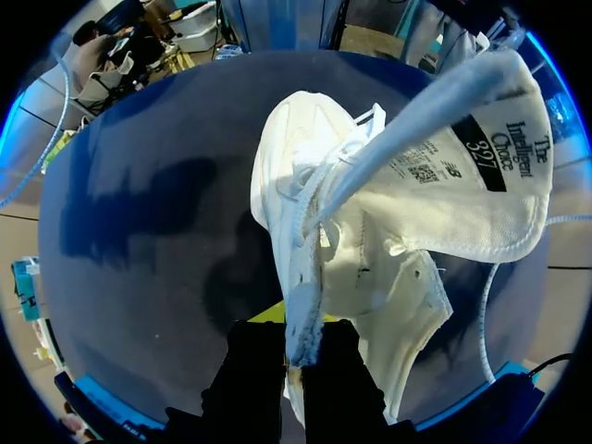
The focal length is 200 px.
Q: What is the direct line distance between the surface at (204, 325) and the surface at (239, 231)? [inches]
A: 4.4 inches.
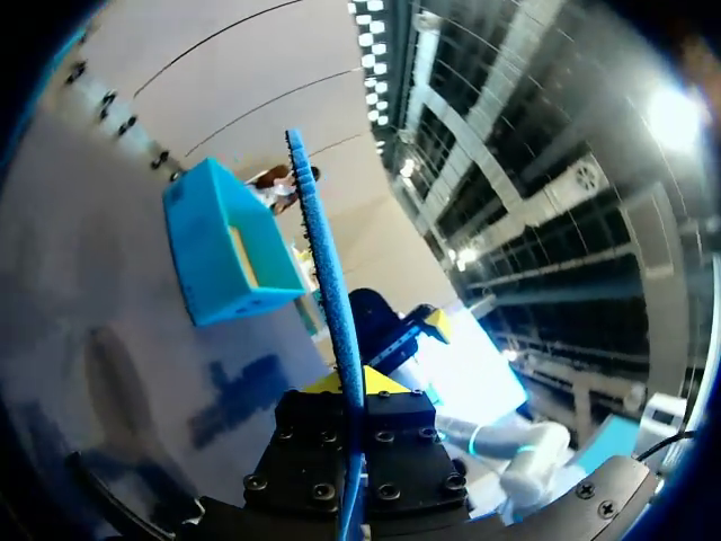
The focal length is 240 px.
Q: What is the direct line distance between the surface at (341, 173) and the surface at (428, 269)? [inches]
A: 55.3 inches.
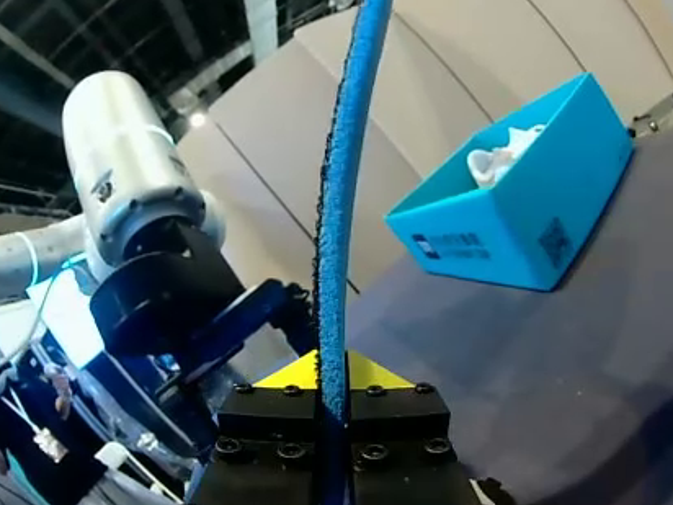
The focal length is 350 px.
Q: What is the direct line distance between the surface at (190, 8) and the insole located at (355, 151)? [inches]
A: 208.4 inches.
